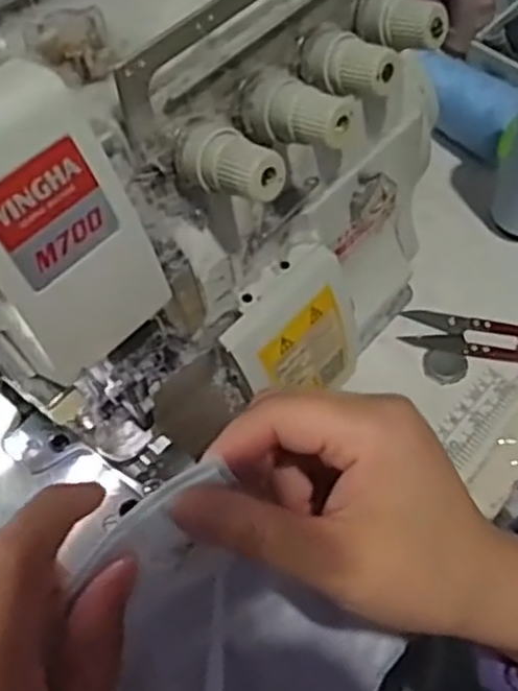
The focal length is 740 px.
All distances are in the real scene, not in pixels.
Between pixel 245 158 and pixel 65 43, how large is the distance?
69mm

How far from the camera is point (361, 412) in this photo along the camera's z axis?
25.1 centimetres

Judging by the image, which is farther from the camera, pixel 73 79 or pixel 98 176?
pixel 73 79

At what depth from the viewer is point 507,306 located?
0.454 meters

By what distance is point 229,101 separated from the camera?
268mm

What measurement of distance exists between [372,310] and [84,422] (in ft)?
0.684

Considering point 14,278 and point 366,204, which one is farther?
point 366,204

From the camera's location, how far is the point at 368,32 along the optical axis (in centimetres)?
28.8

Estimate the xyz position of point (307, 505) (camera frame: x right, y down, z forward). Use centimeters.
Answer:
(1.9, 6.1, 28.0)

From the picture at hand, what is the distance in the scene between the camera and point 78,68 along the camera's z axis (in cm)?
25.1

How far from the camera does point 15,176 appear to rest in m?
0.201

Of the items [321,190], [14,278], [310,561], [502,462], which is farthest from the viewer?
[502,462]

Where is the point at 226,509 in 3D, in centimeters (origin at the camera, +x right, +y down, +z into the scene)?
(-1.1, 5.6, 25.2)

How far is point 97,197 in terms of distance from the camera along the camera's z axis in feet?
0.716

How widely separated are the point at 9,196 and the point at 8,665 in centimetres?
12.4

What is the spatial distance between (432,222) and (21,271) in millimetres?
333

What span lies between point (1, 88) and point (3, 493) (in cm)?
15.9

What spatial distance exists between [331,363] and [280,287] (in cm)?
5.8

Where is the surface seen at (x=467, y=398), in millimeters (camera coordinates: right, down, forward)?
(121, 31, 419)

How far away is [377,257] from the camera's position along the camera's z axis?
420 mm

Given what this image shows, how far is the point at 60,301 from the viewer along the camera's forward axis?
224 mm

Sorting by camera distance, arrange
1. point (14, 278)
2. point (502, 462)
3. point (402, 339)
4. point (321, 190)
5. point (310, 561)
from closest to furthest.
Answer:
1. point (14, 278)
2. point (310, 561)
3. point (321, 190)
4. point (502, 462)
5. point (402, 339)

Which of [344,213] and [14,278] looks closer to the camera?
[14,278]
